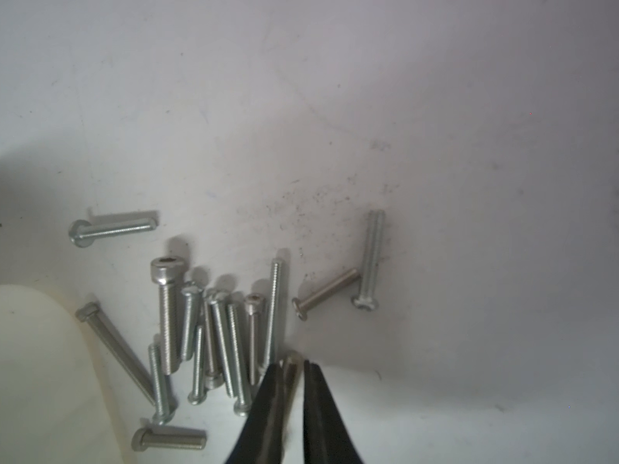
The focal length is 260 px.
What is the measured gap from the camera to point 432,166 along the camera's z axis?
0.09 meters

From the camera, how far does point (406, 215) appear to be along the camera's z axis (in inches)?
3.70

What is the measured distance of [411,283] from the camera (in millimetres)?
96

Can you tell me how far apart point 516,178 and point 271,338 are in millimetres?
99

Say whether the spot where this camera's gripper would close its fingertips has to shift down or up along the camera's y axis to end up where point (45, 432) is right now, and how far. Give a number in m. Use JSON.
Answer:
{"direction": "down", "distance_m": 0.020}

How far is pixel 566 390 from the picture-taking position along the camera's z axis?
3.69 inches

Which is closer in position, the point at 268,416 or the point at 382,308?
the point at 268,416

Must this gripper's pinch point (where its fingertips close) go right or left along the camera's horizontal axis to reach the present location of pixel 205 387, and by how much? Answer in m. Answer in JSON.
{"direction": "left", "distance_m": 0.038}

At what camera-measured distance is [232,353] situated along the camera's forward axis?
0.345 feet

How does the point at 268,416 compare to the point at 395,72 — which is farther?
the point at 395,72

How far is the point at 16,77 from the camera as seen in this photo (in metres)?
0.11

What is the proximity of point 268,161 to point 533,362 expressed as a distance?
0.11 meters

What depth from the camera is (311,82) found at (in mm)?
93

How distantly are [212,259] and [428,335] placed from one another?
87 millimetres

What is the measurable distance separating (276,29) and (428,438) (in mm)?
151

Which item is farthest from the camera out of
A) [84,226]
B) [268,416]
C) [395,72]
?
[84,226]

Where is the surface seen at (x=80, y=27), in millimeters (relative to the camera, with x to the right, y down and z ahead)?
(-99, -83, 103)

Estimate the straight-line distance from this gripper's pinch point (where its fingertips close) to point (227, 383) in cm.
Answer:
3.0

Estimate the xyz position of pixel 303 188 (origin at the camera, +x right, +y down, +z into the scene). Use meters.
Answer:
(-0.003, -0.015, 0.098)

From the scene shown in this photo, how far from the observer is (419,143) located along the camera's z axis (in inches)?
3.58

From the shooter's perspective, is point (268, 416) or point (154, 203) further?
point (154, 203)

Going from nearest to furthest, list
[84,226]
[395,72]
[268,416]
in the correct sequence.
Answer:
[268,416]
[395,72]
[84,226]

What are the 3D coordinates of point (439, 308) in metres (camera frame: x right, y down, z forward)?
(0.045, 0.025, 0.096)

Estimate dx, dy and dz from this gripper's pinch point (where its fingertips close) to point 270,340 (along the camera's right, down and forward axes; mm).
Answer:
(-8, -10, 9)

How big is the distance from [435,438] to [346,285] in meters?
0.06

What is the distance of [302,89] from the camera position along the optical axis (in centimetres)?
9.4

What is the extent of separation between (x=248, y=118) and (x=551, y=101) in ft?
0.32
